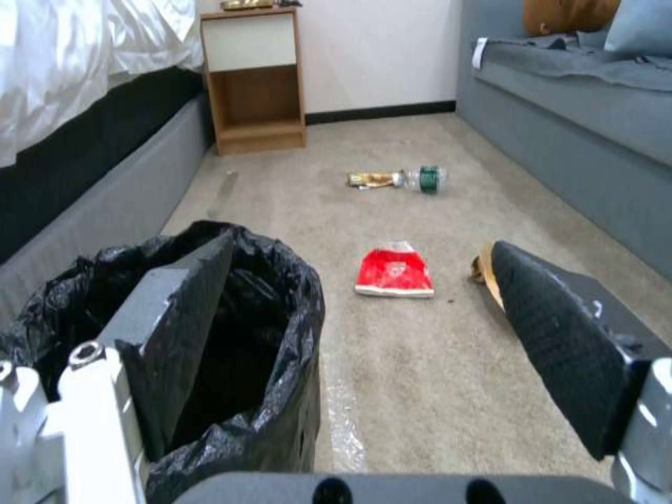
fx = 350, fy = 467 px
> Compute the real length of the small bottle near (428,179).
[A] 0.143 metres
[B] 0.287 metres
A
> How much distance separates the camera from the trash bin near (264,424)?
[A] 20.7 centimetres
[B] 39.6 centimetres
A
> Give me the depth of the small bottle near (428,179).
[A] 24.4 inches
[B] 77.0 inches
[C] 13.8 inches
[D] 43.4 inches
D
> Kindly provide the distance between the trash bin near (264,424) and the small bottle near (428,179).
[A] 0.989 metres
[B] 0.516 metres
A
